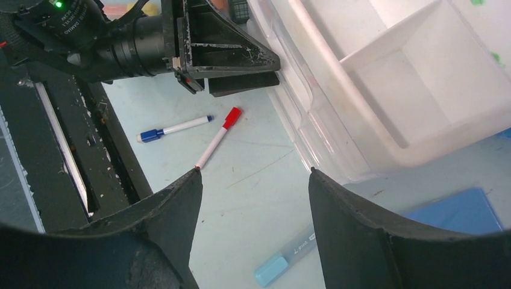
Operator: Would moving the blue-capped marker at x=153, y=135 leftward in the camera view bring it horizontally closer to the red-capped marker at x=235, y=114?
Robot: no
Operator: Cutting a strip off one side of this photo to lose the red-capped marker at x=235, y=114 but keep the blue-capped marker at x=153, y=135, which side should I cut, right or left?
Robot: right
